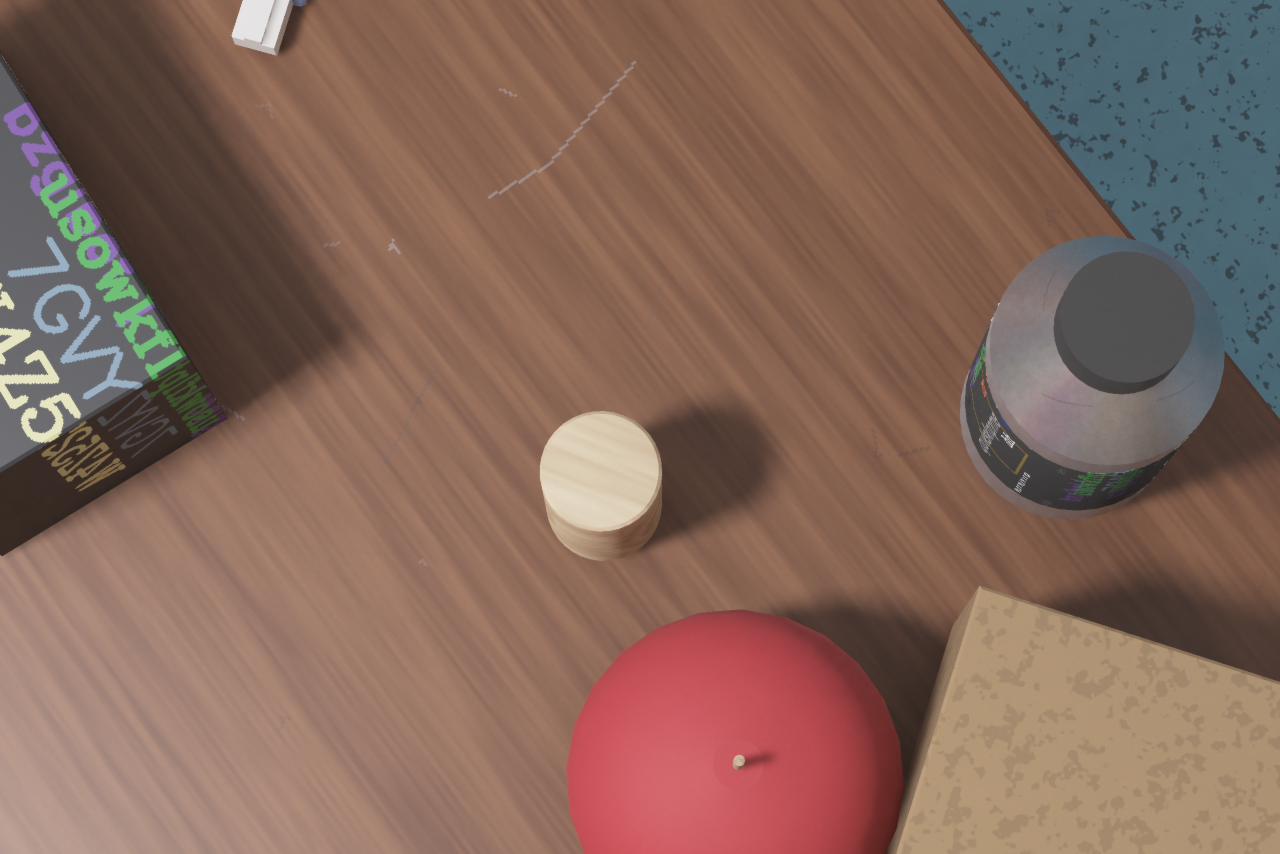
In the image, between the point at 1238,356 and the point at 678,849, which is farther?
the point at 1238,356

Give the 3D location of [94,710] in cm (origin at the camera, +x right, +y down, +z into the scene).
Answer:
(-13.7, 7.1, 83.0)

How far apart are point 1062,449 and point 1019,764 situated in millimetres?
73

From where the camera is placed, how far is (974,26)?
172.0 cm

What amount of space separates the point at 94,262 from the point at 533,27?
0.489 feet

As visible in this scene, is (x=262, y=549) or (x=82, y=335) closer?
(x=82, y=335)

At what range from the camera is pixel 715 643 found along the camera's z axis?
30.26 inches

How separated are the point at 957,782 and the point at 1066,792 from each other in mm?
25

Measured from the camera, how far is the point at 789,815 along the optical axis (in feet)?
2.468

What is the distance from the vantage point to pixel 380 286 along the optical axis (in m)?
0.851

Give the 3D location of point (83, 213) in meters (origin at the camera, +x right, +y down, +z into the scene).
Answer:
(-0.131, -0.050, 0.778)

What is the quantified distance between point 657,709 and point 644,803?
0.86 inches

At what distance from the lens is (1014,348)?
2.492ft

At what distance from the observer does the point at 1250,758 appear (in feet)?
2.473

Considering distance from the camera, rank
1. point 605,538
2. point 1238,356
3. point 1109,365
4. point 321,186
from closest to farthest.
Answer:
point 1109,365, point 605,538, point 321,186, point 1238,356

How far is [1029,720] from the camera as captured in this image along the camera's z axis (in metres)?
0.756

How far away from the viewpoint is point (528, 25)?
0.864 meters
